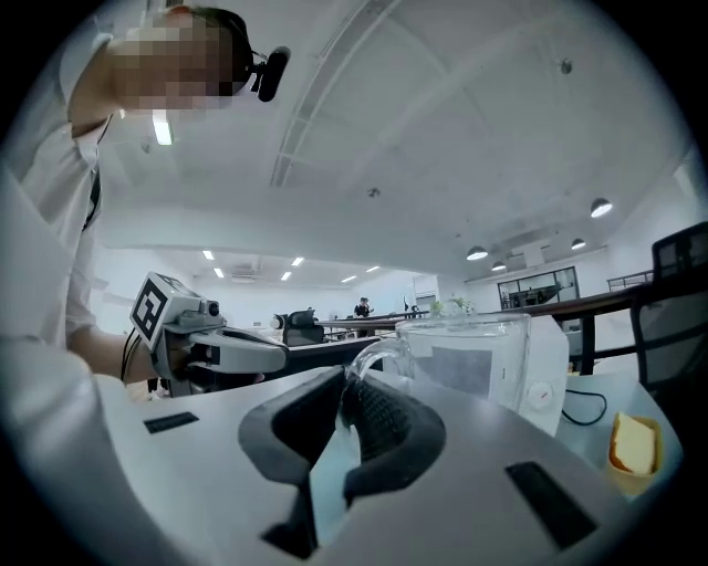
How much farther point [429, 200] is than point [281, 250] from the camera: 0.7 m.
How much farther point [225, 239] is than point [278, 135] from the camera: 0.5 m.
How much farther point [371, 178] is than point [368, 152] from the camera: 0.5 m.
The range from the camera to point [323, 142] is 2.0 m.
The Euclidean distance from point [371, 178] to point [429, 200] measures 1.5 m.
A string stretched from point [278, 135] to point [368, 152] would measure 1.4 m.
